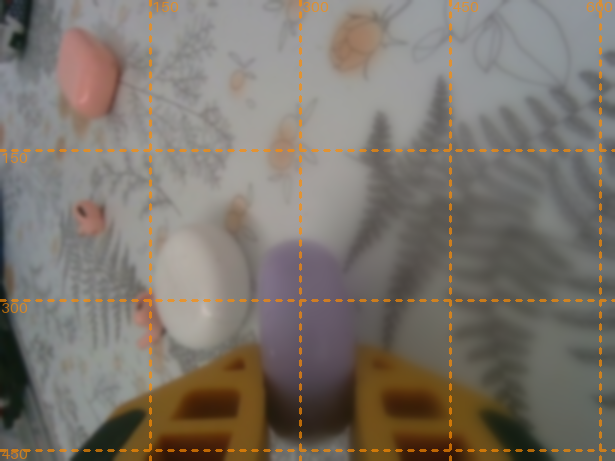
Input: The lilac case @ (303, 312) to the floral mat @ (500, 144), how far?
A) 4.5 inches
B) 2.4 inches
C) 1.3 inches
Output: B
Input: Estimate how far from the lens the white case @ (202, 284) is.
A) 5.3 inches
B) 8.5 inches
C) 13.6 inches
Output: A
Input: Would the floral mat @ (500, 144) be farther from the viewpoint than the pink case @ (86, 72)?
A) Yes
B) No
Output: B
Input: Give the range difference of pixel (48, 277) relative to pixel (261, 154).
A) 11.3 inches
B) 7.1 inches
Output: B
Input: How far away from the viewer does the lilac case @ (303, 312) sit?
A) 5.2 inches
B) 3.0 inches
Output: B
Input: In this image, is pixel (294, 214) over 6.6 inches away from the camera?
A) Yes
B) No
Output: B
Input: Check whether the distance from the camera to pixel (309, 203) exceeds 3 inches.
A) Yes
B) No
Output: A
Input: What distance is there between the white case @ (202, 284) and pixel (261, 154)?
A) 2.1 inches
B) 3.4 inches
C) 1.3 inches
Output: A
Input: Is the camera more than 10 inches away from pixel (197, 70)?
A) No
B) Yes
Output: A
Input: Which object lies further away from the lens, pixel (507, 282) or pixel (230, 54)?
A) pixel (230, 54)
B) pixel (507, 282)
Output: A
